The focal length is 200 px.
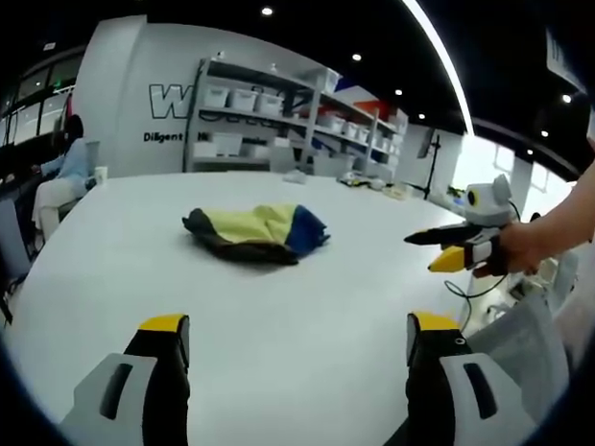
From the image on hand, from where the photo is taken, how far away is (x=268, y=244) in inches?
14.56

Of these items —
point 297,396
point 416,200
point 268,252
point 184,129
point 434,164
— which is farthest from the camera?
point 184,129

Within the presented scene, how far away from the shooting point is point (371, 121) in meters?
3.604

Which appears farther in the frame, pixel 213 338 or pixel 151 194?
pixel 151 194

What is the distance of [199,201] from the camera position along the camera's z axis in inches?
23.10

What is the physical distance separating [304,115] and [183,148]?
1.884 meters

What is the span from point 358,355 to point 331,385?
58 millimetres

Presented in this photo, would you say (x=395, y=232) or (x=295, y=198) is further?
(x=295, y=198)

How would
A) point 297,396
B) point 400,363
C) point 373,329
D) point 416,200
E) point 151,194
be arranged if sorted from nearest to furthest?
point 297,396
point 400,363
point 373,329
point 151,194
point 416,200

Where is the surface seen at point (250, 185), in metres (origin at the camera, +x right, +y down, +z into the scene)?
(-0.210, -0.169, 0.894)

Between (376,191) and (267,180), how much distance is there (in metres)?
0.837

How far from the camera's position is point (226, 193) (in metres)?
0.721

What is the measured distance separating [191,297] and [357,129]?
144.04 inches

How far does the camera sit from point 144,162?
1.924m

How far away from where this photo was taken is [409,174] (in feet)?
16.130

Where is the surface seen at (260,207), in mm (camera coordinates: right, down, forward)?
(-87, -36, 474)

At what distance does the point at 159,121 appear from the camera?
1858 millimetres

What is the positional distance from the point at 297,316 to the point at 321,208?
525mm

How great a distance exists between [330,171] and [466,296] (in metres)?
1.524

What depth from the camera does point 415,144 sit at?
15.907 ft

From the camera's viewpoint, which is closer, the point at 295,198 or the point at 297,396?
the point at 297,396

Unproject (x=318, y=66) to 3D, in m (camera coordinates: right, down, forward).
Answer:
(0.358, -2.751, 2.799)

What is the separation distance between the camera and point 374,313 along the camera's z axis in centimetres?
28.5
